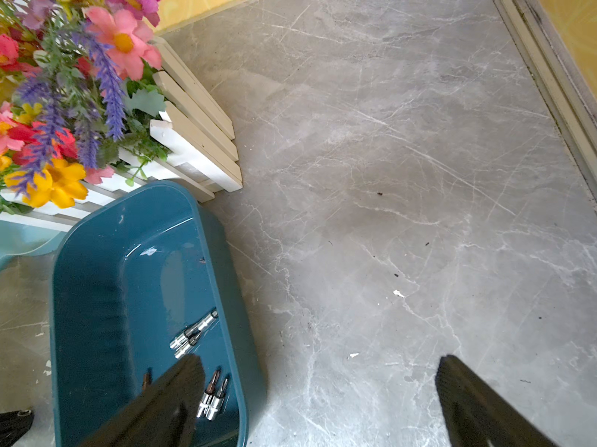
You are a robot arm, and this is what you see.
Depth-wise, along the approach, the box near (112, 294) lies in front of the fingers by 0.159 m.
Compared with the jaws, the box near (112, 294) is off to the left.
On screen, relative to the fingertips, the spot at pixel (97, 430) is lower.
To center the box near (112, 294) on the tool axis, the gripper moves 0.235 m to the left and 0.108 m down.
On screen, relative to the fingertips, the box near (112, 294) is higher.
